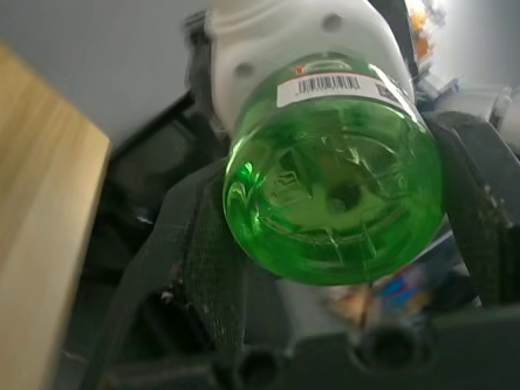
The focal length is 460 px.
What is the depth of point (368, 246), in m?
0.095
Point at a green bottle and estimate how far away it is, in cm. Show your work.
Position in the image: (334, 183)
Edges: (227, 169), (439, 169)
Apparent size = 439 - 227 = 212 px
Physical size ~ 4.0 cm
Distance from the camera = focal length * physical size / apparent size = 460 * 4.0 / 212 = 8.7 cm
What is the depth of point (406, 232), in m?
0.093
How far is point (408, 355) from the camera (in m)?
0.057
